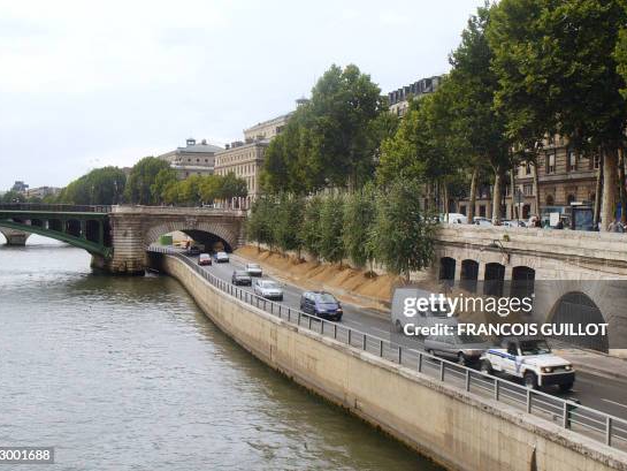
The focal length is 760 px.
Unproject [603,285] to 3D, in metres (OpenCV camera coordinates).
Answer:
(13.20, 2.25, 34.21)

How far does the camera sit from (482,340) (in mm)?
30525

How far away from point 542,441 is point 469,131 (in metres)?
36.0

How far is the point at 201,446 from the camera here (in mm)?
28907

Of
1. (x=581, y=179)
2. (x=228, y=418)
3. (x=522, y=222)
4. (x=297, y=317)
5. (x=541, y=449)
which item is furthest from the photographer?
(x=581, y=179)

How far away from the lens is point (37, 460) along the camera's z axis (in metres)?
27.3

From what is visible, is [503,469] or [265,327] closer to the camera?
[503,469]

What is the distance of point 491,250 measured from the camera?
44.8 metres

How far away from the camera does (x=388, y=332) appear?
40748 mm

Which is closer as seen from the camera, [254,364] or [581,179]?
[254,364]

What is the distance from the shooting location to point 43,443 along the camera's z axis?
29265 millimetres

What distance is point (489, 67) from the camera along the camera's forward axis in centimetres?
4974

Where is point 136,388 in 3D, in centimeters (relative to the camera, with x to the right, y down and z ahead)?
(-876, 757, 3757)

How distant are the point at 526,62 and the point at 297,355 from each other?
19743 mm

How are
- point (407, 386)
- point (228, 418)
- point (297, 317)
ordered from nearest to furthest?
point (407, 386)
point (228, 418)
point (297, 317)

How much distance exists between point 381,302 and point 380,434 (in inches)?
937

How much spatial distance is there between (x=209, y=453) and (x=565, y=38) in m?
28.1

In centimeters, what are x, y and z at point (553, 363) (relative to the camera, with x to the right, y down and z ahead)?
(831, 441, 2600)

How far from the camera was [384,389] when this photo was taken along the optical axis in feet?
93.7

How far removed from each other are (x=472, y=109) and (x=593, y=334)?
22.8 m

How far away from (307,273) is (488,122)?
87.2 ft

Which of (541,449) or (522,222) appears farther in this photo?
(522,222)

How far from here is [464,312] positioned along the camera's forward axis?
35.8 meters
